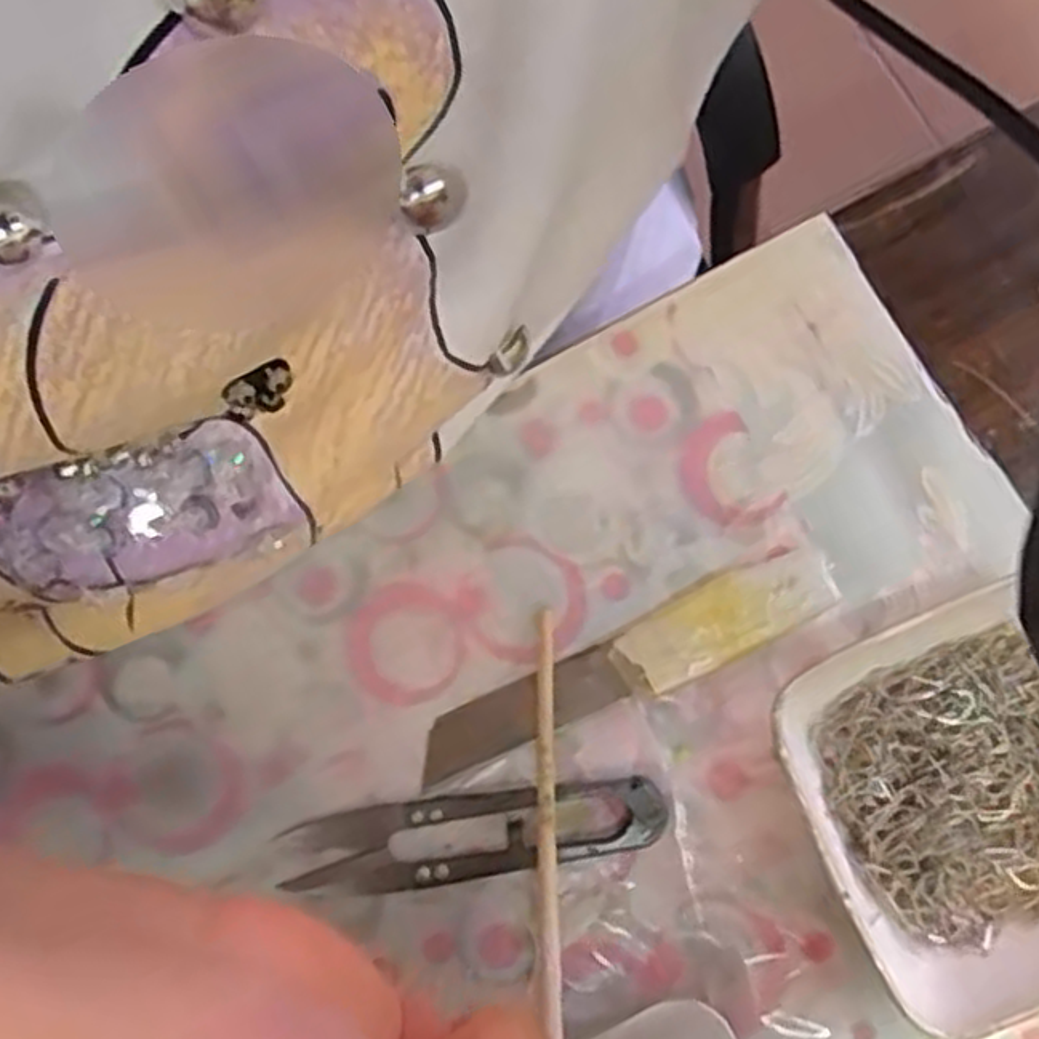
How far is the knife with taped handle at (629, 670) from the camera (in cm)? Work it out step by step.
Edges: (424, 767), (827, 566)
Physical size ≈ 12.4 cm
Apparent size = √((827 - 424)² + (767 - 566)²) = 450 px
Focal length ≈ 1050 px
Depth = focal length · physical size / apparent size = 1050 · 12.4 / 450 = 28.9 cm
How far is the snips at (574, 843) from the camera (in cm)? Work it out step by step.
Edges: (277, 884), (669, 825)
Physical size ≈ 10.7 cm
Apparent size = √((669 - 277)² + (884 - 825)²) = 396 px
Depth = focal length · physical size / apparent size = 1050 · 10.7 / 396 = 28.4 cm
